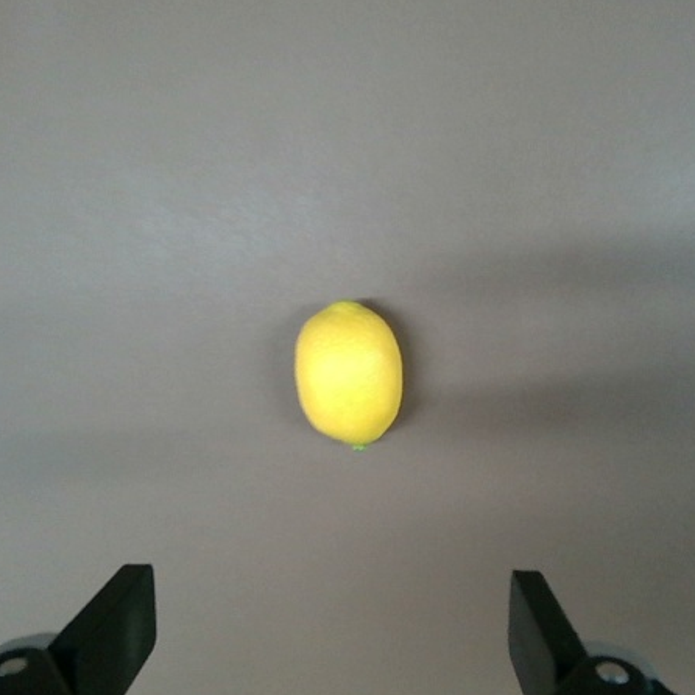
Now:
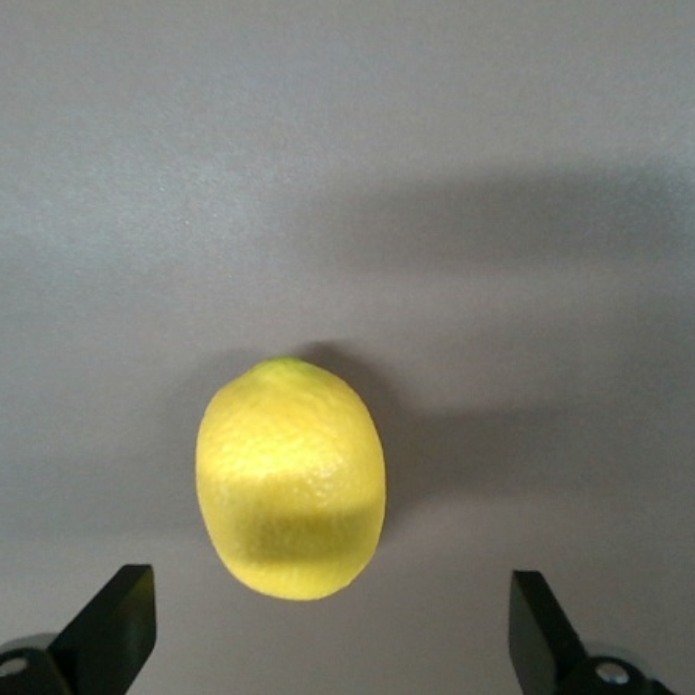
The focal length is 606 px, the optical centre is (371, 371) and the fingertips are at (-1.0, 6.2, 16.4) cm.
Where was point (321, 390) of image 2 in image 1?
[367, 315]
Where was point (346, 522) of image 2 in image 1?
[379, 390]
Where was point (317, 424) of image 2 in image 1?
[363, 331]
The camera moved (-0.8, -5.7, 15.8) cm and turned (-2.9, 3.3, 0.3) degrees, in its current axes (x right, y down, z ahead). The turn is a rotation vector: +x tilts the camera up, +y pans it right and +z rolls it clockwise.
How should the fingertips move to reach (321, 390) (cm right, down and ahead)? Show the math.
In image 1: (367, 315)
Lens distortion: small
Without the rotation = (367, 315) rotated by (2.9, -3.3, -0.3) degrees = (332, 284)
Disparity in y = 284 − 390 = -106 px
Pixels from centre = 284 − 371 = -87 px
Depth = (focal length × move down − pixels from centre × move ahead) / disparity = (606 × (-5.7) − (-87) × 15.8) / (-106) = (-3454.2 − (-1374.6)) / (-106) = -2079.6 / (-106) = 19.6 cm
Right of the camera = (x − centre x) × depth / focal length = (321 − 371) × 19.6 / 606 = -1.6 cm
Down from the camera = (y − centre y) × depth / focal length = (390 − 371) × 19.6 / 606 = 0.6 cm
From the fingertips = (right, down, depth) − fingertips = (-1.6, 0.6, 19.6) − (-1.0, 6.2, 16.4) = (-0.6, -5.6, 3.2) cm
Between the fingers? no
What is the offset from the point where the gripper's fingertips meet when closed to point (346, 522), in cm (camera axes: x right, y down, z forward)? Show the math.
In image 1: (379, 390)
Lens distortion: small
Without the rotation = (379, 390) rotated by (2.9, -3.3, -0.3) degrees = (344, 359)
Disparity in y = 359 − 522 = -163 px
Pixels from centre = 359 − 371 = -12 px
Depth = (focal length × move down − pixels from centre × move ahead) / disparity = (606 × (-5.7) − (-12) × 15.8) / (-163) = (-3454.2 − (-189.6)) / (-163) = -3264.6 / (-163) = 20.0 cm
Right of the camera = (x − centre x) × depth / focal length = (346 − 371) × 20.0 / 606 = -0.8 cm
Down from the camera = (y − centre y) × depth / focal length = (522 − 371) × 20.0 / 606 = 5.0 cm
From the fingertips = (right, down, depth) − fingertips = (-0.8, 5.0, 20.0) − (-1.0, 6.2, 16.4) = (0.2, -1.2, 3.6) cm
Between the fingers? no
